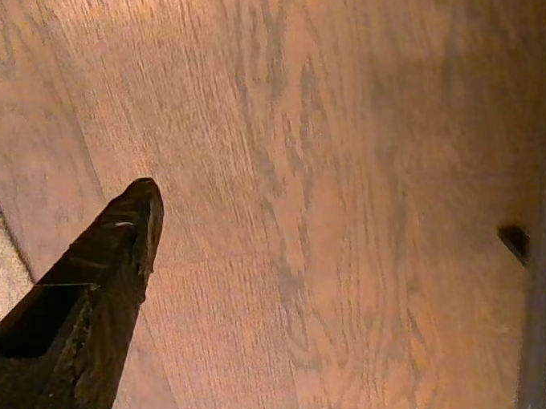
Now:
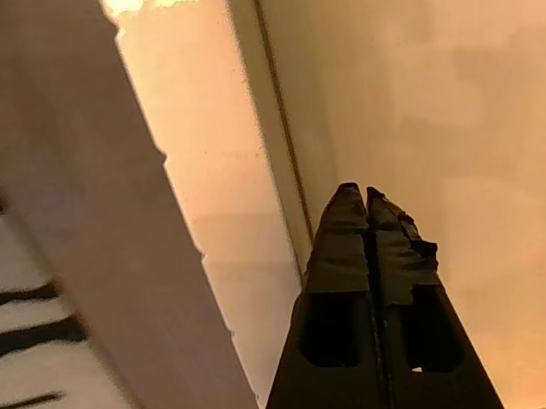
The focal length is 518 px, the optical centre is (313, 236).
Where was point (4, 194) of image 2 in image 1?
out of view
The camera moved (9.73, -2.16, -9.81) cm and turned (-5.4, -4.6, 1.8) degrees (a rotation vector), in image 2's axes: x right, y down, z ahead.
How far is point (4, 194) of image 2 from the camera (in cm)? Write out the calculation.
Match in image 1: out of view, so can't triangulate
Depth by eye ≈ 53.9 cm
